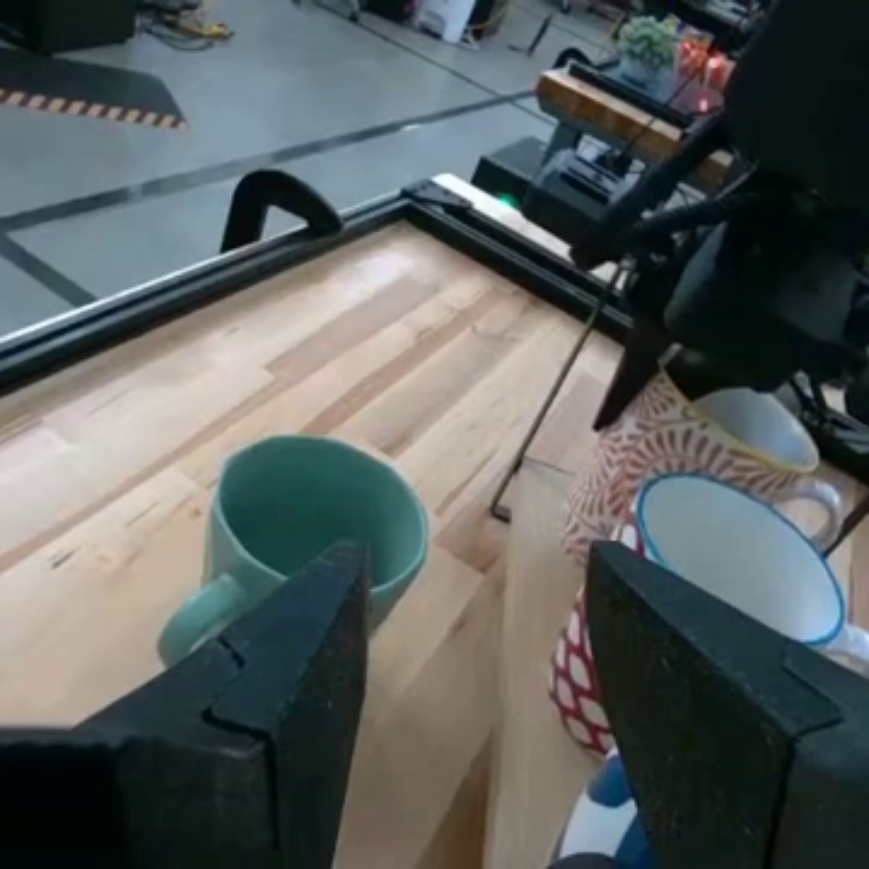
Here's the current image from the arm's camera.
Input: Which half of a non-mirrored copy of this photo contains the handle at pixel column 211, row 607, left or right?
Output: left
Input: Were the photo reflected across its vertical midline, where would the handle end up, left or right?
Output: right
